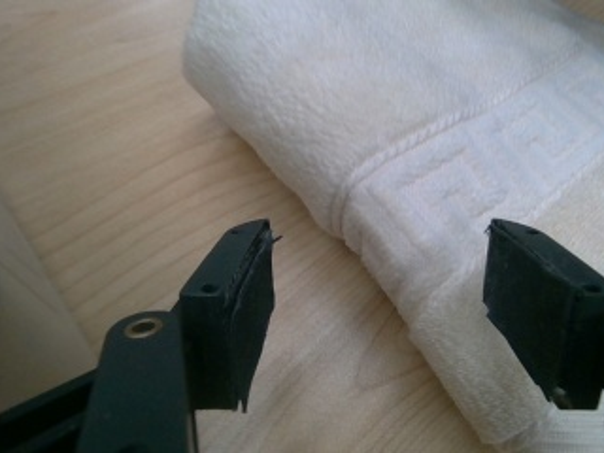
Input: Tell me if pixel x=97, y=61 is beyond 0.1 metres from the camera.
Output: yes
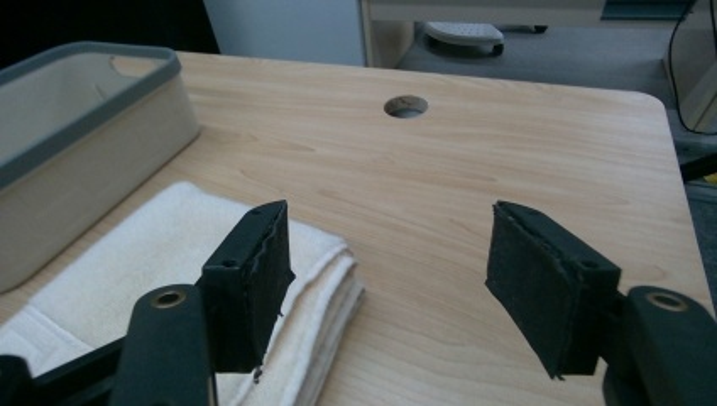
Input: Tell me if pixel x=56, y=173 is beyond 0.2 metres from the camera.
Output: yes
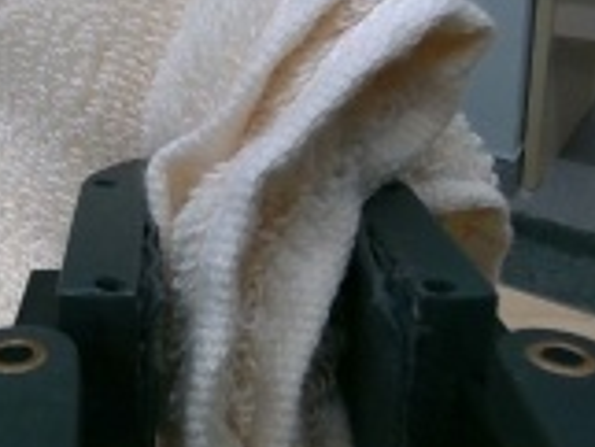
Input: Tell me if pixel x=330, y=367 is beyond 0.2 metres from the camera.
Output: no
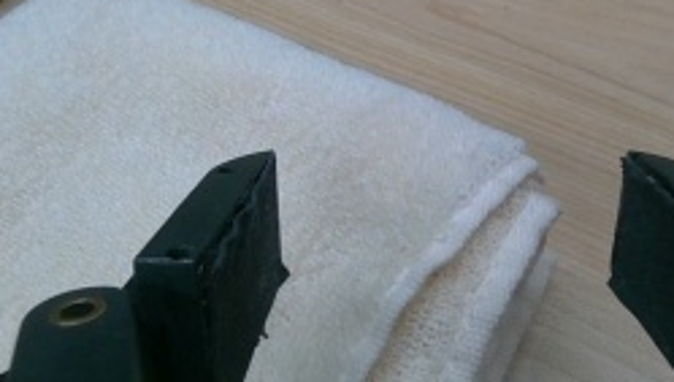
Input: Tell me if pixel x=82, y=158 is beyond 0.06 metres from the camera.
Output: yes
